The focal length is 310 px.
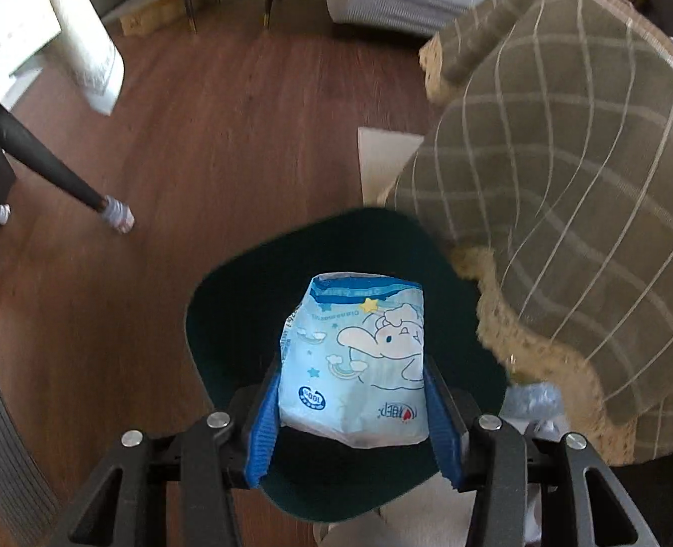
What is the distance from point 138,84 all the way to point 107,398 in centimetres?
89.9

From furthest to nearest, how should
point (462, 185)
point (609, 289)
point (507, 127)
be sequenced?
point (462, 185)
point (507, 127)
point (609, 289)

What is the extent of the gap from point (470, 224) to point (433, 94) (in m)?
0.18

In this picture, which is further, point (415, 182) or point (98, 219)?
point (98, 219)

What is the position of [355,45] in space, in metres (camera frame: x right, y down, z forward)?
(0.054, -0.791, 0.859)

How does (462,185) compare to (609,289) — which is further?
(462,185)

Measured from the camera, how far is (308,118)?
2.261 feet

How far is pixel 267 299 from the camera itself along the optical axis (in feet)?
1.06

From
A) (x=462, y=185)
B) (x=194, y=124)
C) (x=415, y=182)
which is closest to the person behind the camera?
(x=462, y=185)

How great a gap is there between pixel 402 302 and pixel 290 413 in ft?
0.21

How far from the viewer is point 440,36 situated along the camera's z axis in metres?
0.29

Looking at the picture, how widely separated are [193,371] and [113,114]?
782mm

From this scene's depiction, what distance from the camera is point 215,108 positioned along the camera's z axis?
2.204 feet

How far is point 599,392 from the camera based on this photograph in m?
0.13

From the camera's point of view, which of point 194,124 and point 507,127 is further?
point 194,124

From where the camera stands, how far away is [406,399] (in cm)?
9.9

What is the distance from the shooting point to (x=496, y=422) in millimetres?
67

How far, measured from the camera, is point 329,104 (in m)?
0.72

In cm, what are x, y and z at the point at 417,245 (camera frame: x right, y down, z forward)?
(7.5, -2.6, 28.0)

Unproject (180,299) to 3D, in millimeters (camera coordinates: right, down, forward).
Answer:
(-278, 44, 498)

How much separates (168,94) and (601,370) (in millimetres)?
1032

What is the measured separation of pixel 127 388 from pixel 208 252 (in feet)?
0.96

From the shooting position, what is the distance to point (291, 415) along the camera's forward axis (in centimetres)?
9.3
